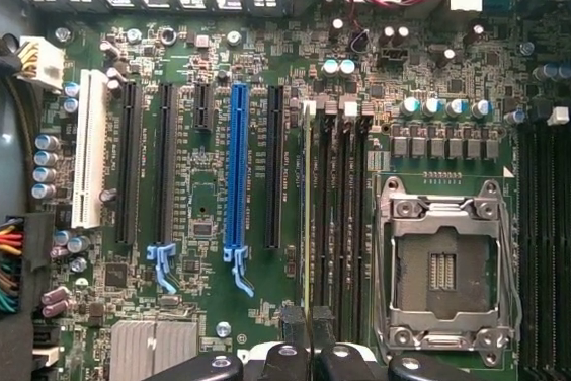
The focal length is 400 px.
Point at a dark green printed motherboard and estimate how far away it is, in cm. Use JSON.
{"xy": [271, 147], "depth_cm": 22.0}
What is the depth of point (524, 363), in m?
0.217
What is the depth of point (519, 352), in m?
0.220
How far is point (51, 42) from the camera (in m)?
0.231
